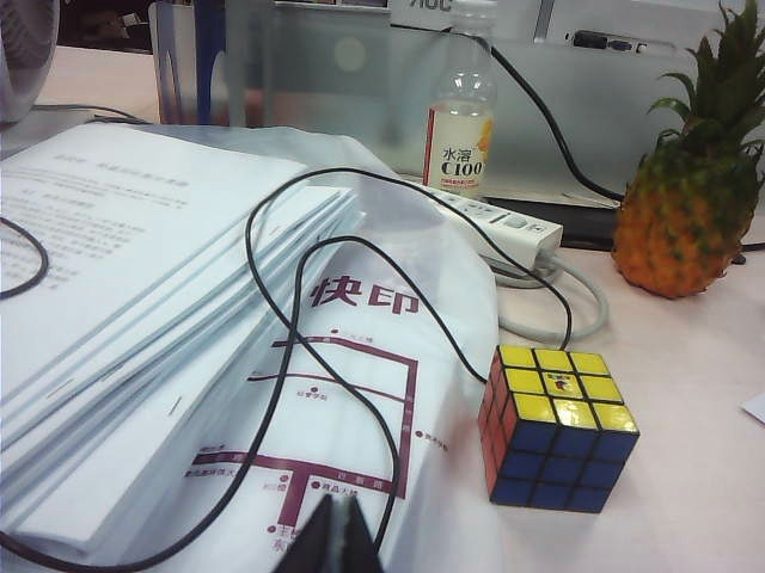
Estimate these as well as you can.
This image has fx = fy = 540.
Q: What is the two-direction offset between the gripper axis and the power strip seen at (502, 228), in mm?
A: Right 98 mm, down 98 mm.
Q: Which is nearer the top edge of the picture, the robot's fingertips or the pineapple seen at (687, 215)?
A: The pineapple seen at (687, 215).
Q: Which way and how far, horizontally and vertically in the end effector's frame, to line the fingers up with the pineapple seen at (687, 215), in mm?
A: Right 236 mm, down 77 mm.
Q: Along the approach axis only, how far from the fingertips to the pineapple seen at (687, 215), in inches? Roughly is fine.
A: 13 in.
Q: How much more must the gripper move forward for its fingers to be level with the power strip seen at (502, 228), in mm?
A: 359 mm.
